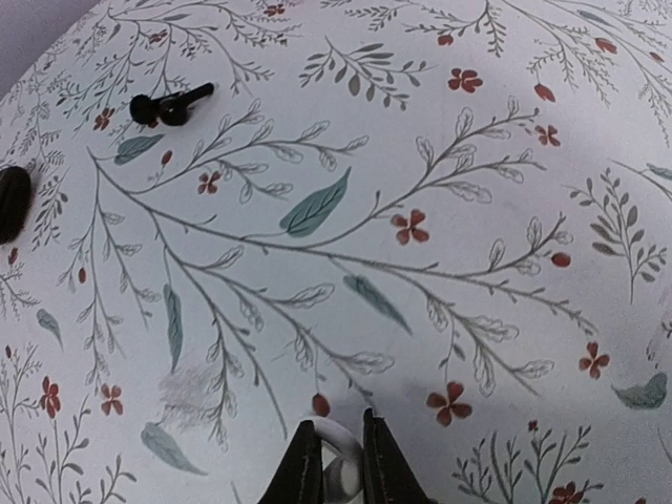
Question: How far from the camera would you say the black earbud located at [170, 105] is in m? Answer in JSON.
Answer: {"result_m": 0.154}

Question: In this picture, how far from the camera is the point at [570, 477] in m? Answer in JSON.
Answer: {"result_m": 0.087}

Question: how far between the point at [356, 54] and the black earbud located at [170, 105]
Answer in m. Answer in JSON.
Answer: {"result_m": 0.096}

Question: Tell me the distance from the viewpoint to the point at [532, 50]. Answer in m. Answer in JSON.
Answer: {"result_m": 0.147}

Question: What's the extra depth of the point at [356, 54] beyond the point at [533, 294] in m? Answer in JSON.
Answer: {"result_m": 0.050}

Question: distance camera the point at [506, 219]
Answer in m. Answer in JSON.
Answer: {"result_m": 0.121}

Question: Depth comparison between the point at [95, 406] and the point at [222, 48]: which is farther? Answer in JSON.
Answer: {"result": "point at [222, 48]"}

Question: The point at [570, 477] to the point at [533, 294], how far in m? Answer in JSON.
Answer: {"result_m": 0.067}

